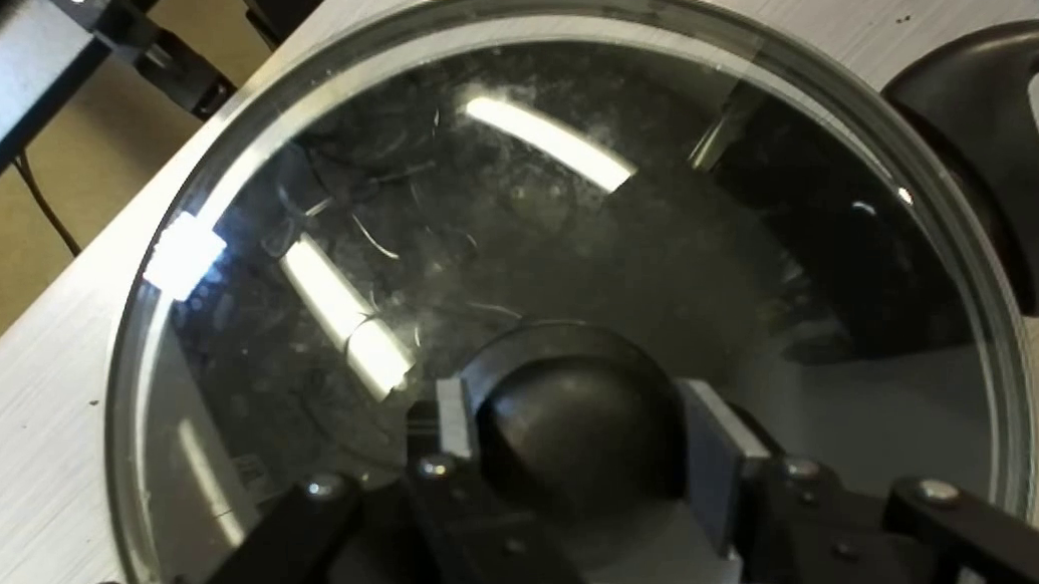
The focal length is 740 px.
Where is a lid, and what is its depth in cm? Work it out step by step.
Pixel: (555, 152)
Endpoints: (118, 337), (973, 219)
Size in pixels = sqrt((973 - 118)^2 + (337 - 219)^2) = 863 px
True size ≈ 22.6 cm
Depth = focal length * true size / size in pixels = 740 * 22.6 / 863 = 19.4 cm
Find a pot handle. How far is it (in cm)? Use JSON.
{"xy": [961, 91], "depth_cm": 20.8}
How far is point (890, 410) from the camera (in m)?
0.191
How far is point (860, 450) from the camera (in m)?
0.190
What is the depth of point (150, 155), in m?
1.281
